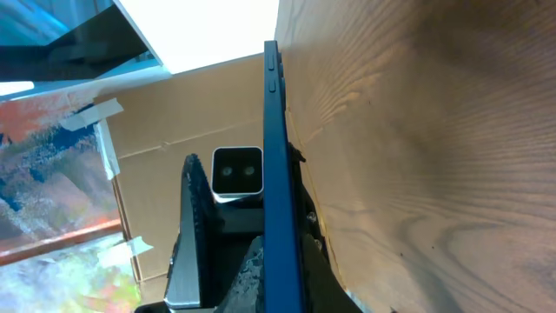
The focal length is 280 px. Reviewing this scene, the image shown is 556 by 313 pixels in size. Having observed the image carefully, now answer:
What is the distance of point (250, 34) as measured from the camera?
0.826m

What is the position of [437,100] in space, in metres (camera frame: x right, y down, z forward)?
(0.153, -0.052, 0.264)

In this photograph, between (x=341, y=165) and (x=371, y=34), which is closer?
(x=371, y=34)

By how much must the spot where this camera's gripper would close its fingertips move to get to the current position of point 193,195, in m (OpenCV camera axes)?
(-0.038, -0.016, 0.038)

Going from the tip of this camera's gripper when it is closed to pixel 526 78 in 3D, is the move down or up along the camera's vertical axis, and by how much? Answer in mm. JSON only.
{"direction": "up", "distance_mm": 84}

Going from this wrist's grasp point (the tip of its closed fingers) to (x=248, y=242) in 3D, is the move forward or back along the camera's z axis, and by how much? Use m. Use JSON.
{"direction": "forward", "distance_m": 0.089}

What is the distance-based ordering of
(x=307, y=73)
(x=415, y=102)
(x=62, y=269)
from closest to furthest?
(x=415, y=102), (x=307, y=73), (x=62, y=269)

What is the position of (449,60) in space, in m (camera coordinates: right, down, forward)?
(0.148, -0.080, 0.237)

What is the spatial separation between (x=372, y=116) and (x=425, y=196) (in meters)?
0.131

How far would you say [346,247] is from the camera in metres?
0.723

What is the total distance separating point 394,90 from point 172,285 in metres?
0.303

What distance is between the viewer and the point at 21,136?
826 millimetres

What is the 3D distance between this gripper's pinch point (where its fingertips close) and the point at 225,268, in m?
0.092

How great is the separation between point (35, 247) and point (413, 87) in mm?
1013

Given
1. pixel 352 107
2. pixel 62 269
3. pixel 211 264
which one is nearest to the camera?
pixel 211 264

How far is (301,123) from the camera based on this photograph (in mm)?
821

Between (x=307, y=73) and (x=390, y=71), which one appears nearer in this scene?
(x=390, y=71)

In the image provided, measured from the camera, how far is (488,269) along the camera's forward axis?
26.0 cm

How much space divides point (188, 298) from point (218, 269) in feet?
0.115

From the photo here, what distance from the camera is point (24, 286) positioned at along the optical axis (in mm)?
768

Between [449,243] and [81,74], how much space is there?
103.0 cm

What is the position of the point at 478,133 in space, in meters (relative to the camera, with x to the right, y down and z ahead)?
(0.166, -0.018, 0.228)

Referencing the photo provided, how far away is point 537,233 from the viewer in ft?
0.664

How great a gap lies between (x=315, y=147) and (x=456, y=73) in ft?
1.713

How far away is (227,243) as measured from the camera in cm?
18.3

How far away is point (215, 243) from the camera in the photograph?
0.182 metres

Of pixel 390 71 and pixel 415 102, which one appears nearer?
pixel 415 102
